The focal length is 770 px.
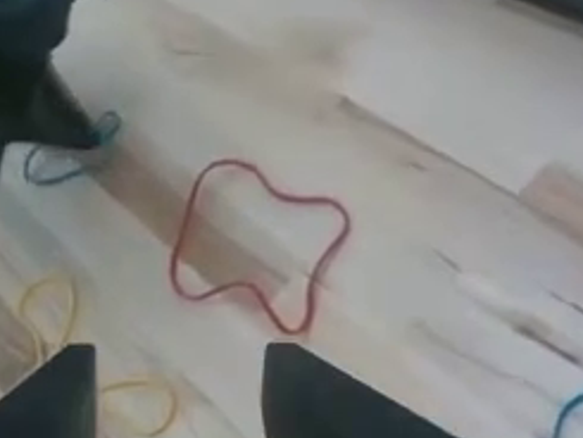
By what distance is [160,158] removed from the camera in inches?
19.05

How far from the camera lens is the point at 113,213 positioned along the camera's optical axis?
474 mm

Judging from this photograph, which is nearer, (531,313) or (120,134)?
(531,313)

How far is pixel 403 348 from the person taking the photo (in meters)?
0.387

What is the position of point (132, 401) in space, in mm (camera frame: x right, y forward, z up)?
(-87, 411, -99)

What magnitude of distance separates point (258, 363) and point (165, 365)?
5.3 centimetres

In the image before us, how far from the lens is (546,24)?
446 mm

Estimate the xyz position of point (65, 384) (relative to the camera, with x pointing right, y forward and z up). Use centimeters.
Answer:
(-2.6, 8.5, -1.9)

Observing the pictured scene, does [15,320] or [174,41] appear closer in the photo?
[15,320]

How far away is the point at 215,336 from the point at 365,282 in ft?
0.271

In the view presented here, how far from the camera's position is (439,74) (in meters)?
0.452

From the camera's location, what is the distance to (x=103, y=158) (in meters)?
0.498

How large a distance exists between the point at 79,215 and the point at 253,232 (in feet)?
0.395

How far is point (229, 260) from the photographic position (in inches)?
17.15

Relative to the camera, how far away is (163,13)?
1.785 feet

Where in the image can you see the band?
(70,165)

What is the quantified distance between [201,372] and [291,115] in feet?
0.530
